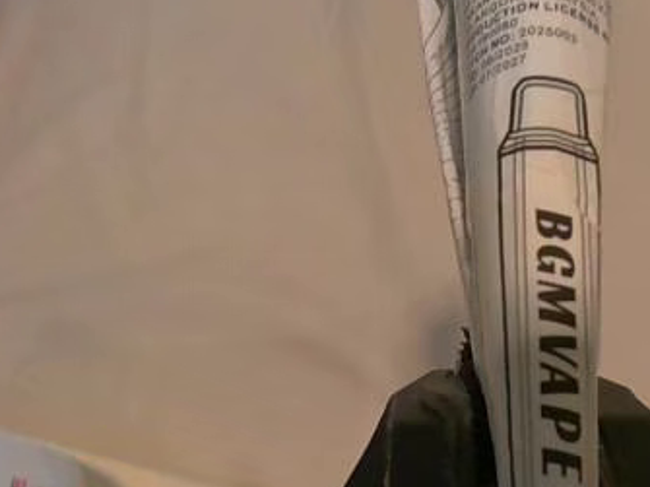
Operator: closer to camera: point (270, 356) or the long white packet at pixel (544, 158)?
Robot: the long white packet at pixel (544, 158)
Operator: Compute the depth of point (319, 107) in camera coordinates. Roughly is fine.
Robot: 0.39 meters
Operator: Tell me the distance from the viewpoint to point (260, 224). Roughly is fine.
Robot: 0.37 meters
Operator: How much is the distance from point (260, 224) to point (623, 420)? Roughly is fine.
Robot: 0.30 meters
Operator: What's the spatial distance between point (319, 107) and the long white packet at pixel (544, 158)? Roughly is fine.
Robot: 0.33 meters
Operator: Is point (369, 280) or is point (623, 420) the farther one from the camera?
Robot: point (369, 280)
